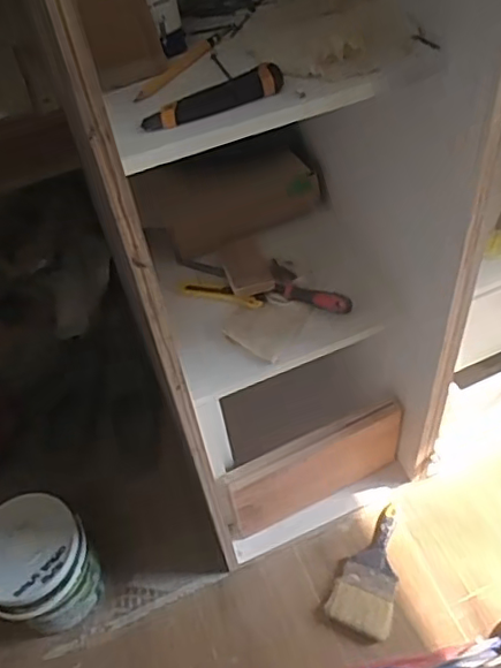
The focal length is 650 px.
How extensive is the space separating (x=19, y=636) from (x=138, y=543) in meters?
0.259

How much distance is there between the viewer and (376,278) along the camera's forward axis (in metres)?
0.963

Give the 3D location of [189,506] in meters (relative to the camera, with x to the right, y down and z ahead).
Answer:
(-0.127, 0.354, 1.407)

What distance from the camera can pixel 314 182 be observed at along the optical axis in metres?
1.057

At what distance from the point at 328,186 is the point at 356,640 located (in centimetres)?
77.8

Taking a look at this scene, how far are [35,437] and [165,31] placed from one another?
35.79 inches

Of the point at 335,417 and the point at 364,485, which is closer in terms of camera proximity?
the point at 335,417

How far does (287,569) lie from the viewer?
4.087 feet

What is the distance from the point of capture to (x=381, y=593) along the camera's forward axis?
1193 millimetres

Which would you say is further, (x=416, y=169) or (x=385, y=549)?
(x=385, y=549)

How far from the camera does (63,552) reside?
108.9cm

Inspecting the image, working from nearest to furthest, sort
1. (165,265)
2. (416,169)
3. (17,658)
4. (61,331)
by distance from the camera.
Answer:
(416,169) < (165,265) < (17,658) < (61,331)

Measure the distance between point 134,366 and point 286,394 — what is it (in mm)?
582

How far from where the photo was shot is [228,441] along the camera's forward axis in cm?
108.0

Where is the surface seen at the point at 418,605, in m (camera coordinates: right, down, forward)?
(0.294, 0.469, 1.193)

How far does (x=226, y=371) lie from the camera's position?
3.203 ft

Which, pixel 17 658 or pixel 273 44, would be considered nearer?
pixel 273 44

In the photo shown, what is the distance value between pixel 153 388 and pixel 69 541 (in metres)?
0.498

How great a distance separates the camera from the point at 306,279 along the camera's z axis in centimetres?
100.2

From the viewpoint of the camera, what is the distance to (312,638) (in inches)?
46.88

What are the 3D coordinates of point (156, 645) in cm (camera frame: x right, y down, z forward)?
(-16.3, 53.3, 119.3)

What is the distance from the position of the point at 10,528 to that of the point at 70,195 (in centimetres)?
59.5

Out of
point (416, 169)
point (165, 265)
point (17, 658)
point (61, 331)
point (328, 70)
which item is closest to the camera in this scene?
point (328, 70)
